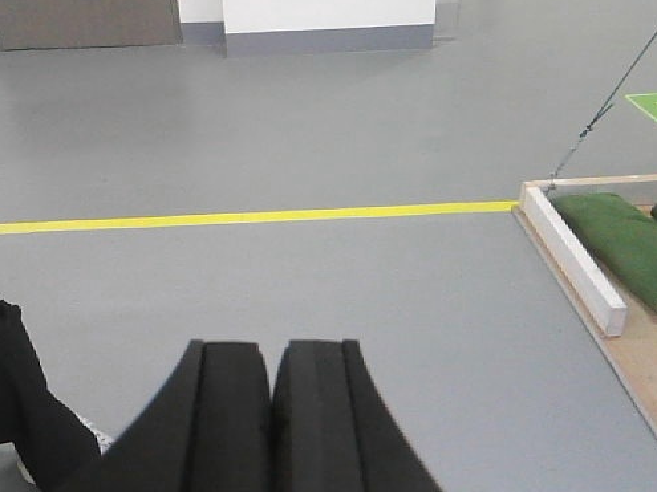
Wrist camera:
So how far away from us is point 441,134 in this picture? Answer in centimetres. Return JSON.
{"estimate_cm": 228.2}

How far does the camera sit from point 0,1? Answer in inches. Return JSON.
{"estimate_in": 119.5}

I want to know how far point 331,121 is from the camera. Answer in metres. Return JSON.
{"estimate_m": 2.388}

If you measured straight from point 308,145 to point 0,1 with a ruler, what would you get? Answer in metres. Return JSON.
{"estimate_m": 1.904}

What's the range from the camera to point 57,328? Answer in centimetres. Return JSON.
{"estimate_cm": 147.4}

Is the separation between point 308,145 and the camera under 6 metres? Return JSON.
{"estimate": true}

